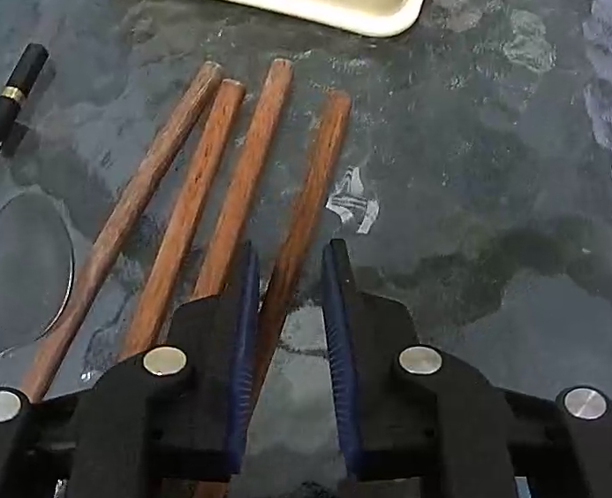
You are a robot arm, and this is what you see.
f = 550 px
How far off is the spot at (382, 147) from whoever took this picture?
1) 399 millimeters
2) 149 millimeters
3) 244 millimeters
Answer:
2
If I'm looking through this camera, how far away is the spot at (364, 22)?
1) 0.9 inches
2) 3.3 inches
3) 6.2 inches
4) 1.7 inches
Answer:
3
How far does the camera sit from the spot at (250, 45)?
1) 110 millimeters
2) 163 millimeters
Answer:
2
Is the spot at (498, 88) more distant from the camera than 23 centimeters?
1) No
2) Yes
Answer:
1
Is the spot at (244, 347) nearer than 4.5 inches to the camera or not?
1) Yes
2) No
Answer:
1
